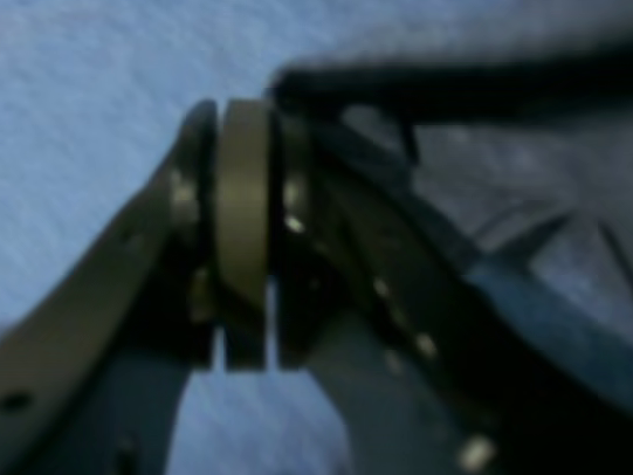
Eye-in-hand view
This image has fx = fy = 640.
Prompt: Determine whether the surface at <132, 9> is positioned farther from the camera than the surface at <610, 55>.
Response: Yes.

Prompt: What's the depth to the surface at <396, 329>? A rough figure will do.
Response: 71 millimetres.

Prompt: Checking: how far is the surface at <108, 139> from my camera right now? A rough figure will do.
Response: 214 millimetres.

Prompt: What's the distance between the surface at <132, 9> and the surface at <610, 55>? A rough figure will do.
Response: 147 millimetres.

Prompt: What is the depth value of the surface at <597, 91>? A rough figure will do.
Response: 128 millimetres.

